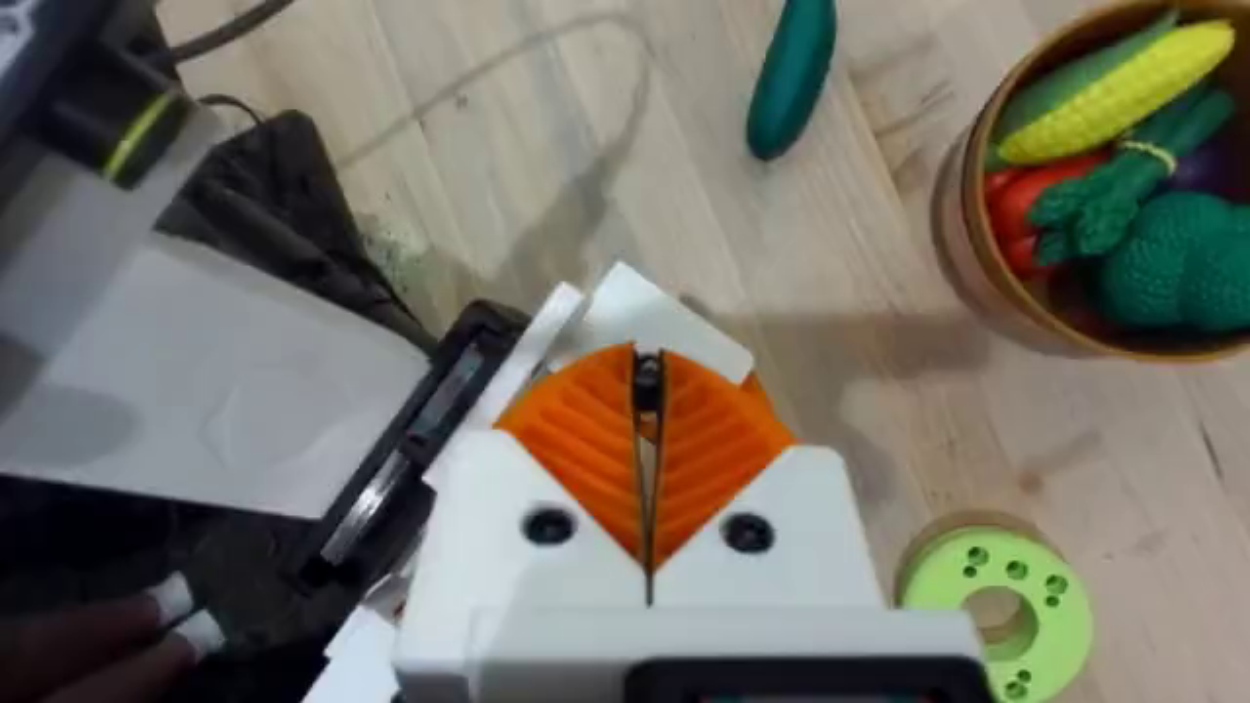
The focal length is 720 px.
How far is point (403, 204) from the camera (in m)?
0.42
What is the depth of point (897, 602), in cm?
37.3
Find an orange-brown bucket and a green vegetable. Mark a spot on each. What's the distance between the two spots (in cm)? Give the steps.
Orange-brown bucket: at (1016, 293), depth ~ 27.9 cm
Green vegetable: at (793, 73), depth ~ 35.0 cm
Offset in the image plane ~ 13.3 cm
Depth offset = 35.0 - 27.9 = 7.1 cm
Straight-line distance = sqrt(offset in the image plane**2 + depth offset**2) = sqrt(13.3**2 + 7.1**2) = 15.1 cm
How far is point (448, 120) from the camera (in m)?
0.41
